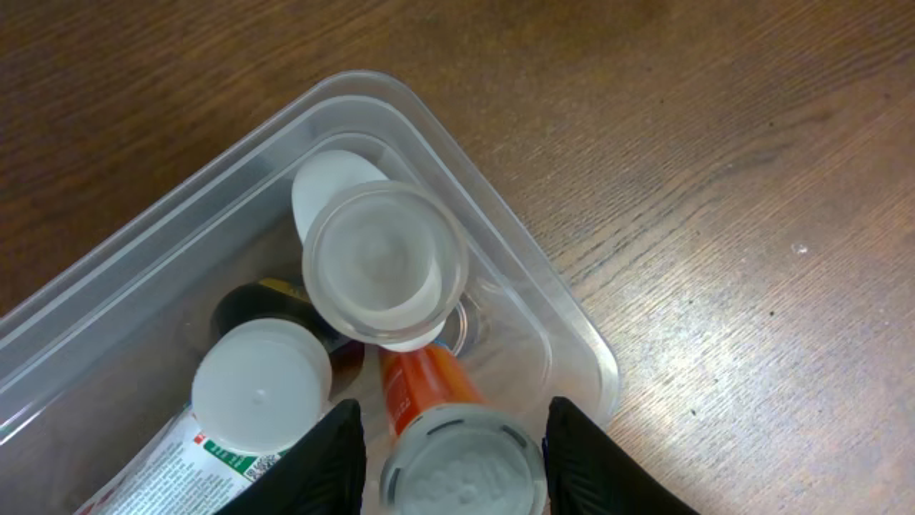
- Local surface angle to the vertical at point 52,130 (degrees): 90
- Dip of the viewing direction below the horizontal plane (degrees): 77
